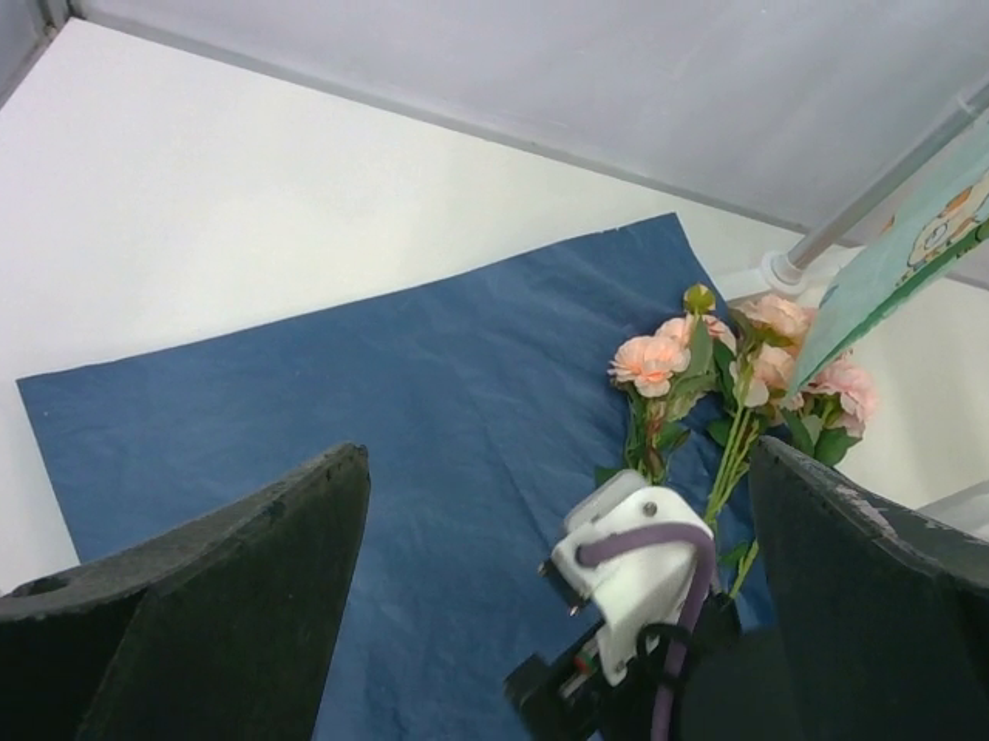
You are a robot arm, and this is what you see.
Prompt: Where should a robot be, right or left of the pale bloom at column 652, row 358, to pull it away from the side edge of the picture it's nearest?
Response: left

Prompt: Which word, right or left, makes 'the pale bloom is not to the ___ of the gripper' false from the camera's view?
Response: right

